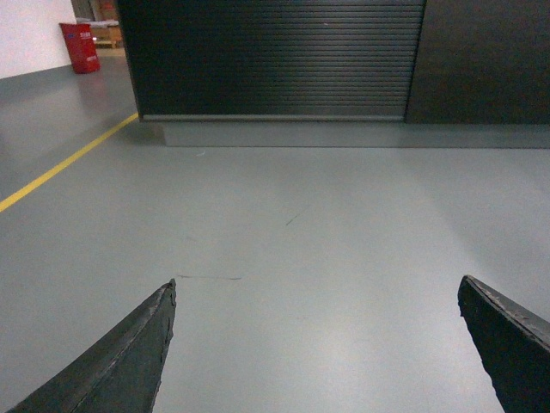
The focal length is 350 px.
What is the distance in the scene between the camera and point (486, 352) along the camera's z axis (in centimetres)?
8.7

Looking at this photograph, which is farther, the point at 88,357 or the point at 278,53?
the point at 278,53

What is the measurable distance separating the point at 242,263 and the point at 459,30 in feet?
4.472

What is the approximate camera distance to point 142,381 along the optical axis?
80mm

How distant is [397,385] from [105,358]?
759 mm

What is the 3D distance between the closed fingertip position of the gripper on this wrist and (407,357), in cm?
76.8

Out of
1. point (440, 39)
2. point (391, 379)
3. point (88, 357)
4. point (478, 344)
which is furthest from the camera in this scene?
point (440, 39)

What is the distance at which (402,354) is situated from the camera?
764 mm

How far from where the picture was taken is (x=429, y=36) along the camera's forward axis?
4.921 ft

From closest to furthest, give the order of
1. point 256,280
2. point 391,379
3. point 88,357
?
point 88,357 < point 391,379 < point 256,280

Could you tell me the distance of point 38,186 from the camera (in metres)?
1.502

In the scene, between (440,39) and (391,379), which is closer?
(391,379)

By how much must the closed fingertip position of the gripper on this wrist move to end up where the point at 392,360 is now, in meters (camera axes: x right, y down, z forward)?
(0.231, 0.301, 0.649)

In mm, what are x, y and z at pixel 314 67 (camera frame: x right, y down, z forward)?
(151, -675, 1597)

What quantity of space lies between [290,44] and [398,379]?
140.7 cm

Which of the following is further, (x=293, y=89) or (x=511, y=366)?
(x=293, y=89)

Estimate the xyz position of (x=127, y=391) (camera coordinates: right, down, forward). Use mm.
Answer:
(-33, 39, 74)

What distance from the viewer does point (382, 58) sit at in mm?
1562

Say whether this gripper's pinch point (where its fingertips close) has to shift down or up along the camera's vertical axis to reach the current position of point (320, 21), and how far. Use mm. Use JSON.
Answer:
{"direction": "up", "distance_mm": 860}

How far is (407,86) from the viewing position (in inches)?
63.57

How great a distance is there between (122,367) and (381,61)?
1.732 meters

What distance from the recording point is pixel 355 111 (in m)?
1.684

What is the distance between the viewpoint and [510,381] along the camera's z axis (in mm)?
79

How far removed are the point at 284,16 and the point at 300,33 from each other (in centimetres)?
9.7

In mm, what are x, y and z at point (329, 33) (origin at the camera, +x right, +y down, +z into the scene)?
(209, -798, 1524)

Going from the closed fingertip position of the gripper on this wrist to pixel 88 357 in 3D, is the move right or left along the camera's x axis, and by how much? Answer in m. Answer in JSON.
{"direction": "left", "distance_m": 0.049}

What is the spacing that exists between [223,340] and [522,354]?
0.793 meters
